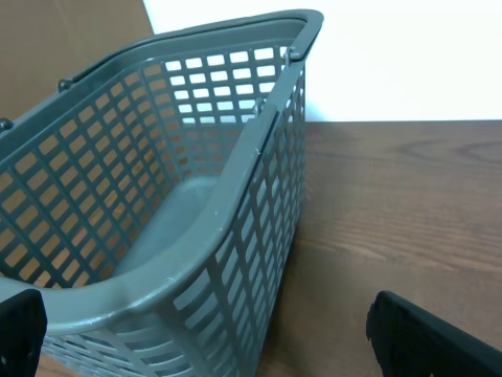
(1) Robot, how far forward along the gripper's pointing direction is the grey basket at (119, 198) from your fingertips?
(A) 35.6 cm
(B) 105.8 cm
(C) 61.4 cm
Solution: A
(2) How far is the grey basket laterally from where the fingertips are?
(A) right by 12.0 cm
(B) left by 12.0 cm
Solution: B
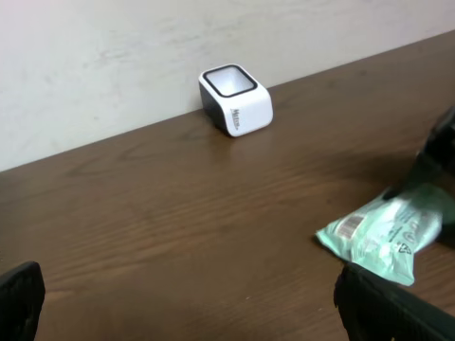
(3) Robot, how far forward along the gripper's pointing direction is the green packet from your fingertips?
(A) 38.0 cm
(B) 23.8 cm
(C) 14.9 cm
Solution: C
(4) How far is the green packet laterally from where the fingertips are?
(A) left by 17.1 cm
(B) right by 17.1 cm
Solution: B
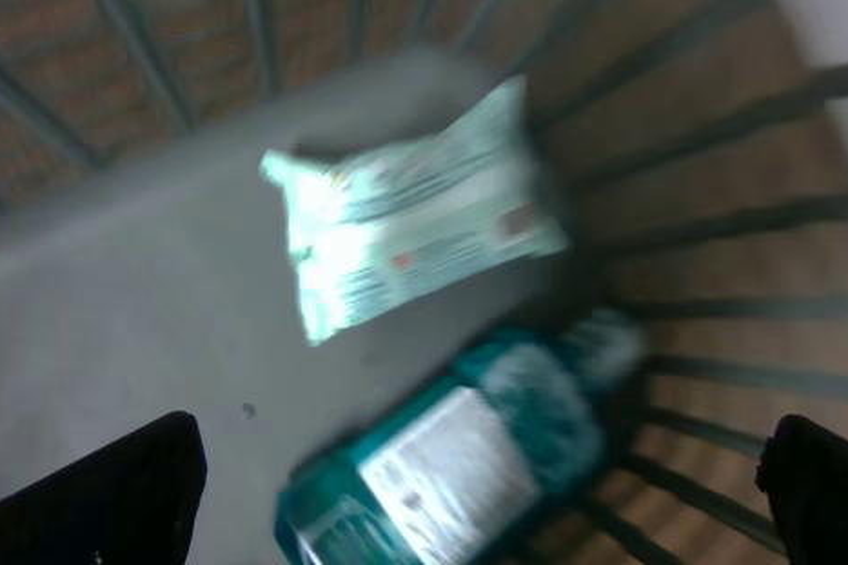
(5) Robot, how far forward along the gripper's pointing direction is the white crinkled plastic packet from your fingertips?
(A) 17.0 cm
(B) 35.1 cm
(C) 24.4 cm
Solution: A
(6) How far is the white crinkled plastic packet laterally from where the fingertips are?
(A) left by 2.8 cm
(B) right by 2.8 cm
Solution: A
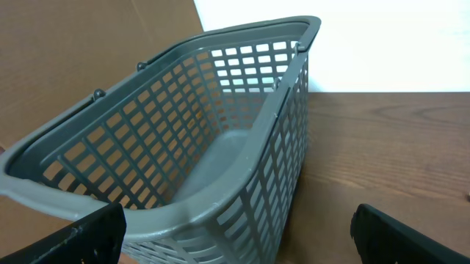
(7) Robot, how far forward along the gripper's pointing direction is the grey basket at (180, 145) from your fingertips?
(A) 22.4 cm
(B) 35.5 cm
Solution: B
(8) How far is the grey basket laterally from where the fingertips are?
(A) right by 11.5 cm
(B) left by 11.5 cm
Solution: B
